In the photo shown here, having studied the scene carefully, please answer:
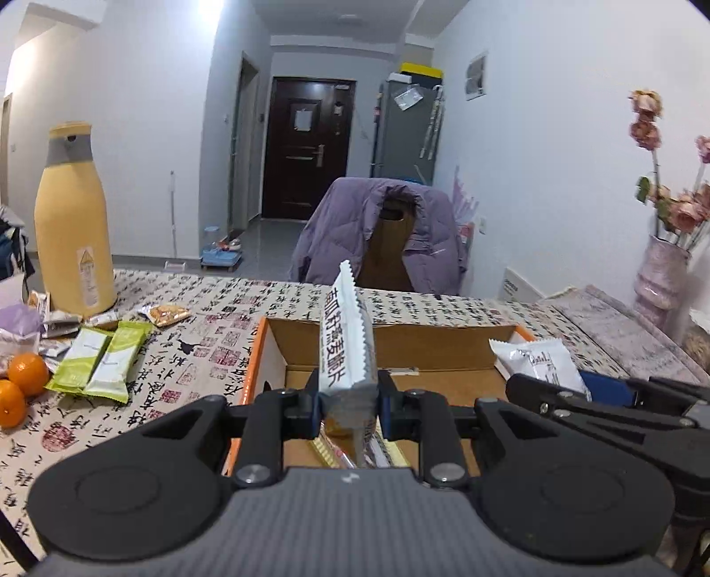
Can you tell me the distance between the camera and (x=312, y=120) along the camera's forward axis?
164.12 inches

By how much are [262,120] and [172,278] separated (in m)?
4.19

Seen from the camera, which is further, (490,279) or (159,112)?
(159,112)

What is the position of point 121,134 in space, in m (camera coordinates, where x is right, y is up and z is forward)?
(-1.961, 1.368, 2.074)

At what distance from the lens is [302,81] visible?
3.90 metres

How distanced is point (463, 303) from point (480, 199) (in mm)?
1507

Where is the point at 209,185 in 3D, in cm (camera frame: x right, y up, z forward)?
(-125.1, 96.6, 261.7)

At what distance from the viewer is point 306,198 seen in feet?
15.09

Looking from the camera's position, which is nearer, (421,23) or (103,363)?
(103,363)

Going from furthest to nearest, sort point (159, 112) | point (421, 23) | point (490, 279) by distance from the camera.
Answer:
point (421, 23) > point (159, 112) > point (490, 279)

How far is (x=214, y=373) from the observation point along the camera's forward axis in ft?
1.18

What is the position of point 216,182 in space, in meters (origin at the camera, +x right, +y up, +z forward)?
(-1.258, 1.052, 2.784)

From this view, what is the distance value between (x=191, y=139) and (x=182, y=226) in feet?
2.40

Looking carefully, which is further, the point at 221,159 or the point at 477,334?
the point at 221,159

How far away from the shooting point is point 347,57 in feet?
12.22

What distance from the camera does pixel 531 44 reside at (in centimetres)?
113.0

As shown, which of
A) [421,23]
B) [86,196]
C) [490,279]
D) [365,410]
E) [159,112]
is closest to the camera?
[365,410]

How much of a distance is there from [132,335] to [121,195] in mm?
2732

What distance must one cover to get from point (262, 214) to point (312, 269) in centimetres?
380.2

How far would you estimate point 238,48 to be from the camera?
97.55 inches

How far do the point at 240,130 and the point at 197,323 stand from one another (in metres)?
3.65

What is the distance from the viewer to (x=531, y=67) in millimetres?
1174

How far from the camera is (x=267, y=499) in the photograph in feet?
0.17
